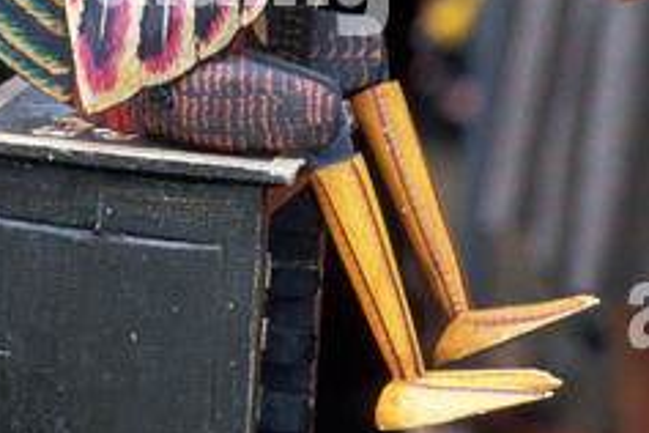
Prompt: What distance is the rooster leg at pixel (346, 209) from the camera at?
(A) 35.1 cm
(B) 60.7 cm
(C) 104.8 cm
Response: (C) 104.8 cm

Prompt: Give me the direct distance from the black wooden box at pixel (127, 357) to the rooster leg at pixel (346, 209).
(A) 11.0 cm
(B) 3.2 cm
(C) 5.9 cm
(D) 1.7 cm
Response: (A) 11.0 cm

Prompt: What's the depth of pixel (83, 338) in this frame?
(A) 103.3 cm
(B) 73.1 cm
Response: (A) 103.3 cm

Prompt: How far into the scene is pixel (110, 179), counting from the camera?
(A) 39.7 cm
(B) 63.9 cm
(C) 166.0 cm
(D) 103.0 cm
Response: (D) 103.0 cm

Prompt: From where this photo was taken, how far away is the black wooden box at pixel (127, 357)?
(A) 103.0 cm
(B) 177.5 cm
Response: (A) 103.0 cm

Prompt: Range to pixel (223, 250)?
(A) 102.2 cm
(B) 172.6 cm
(C) 291.2 cm
(D) 491.5 cm
Response: (A) 102.2 cm

Prompt: I'd like the distance from the camera to pixel (94, 289).
(A) 149.5 cm
(B) 103.2 cm
Response: (B) 103.2 cm

Prompt: How much distance lies between pixel (110, 179) and pixel (94, 289), point to point?
(A) 2.2 cm
(B) 4.6 cm
(C) 9.6 cm
Response: (B) 4.6 cm

